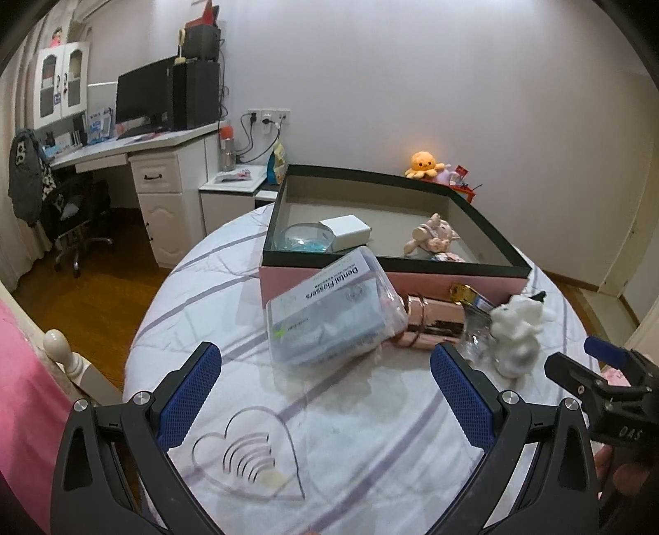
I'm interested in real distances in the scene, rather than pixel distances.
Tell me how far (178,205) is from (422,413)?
47.15 inches

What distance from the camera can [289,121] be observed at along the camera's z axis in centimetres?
122.0

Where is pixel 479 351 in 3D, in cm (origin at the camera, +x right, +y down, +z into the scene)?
(13.4, 6.9, 18.1)

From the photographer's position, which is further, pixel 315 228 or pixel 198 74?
pixel 198 74

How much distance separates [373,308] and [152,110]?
1664 millimetres

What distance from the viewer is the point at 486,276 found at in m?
0.207

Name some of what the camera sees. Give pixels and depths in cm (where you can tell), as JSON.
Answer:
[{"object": "white charger", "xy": [345, 233], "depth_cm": 27.3}, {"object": "clear dental flosser box", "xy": [330, 317]}, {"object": "clear round case", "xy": [303, 239]}, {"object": "chair", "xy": [70, 206]}]

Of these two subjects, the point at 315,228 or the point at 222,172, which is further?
the point at 222,172

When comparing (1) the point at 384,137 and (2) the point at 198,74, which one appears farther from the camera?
(1) the point at 384,137

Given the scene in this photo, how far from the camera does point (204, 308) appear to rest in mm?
199

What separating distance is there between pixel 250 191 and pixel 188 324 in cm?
103.5

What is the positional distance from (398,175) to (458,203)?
110.3 centimetres

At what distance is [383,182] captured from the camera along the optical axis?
0.380 meters

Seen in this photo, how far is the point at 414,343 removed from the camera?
18.1 cm

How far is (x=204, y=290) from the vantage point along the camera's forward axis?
0.711 ft

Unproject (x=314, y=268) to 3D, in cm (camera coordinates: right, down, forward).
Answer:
(-0.7, -0.2, 19.1)

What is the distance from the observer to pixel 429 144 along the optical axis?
121.2 centimetres

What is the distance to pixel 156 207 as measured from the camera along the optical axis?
39.58 inches
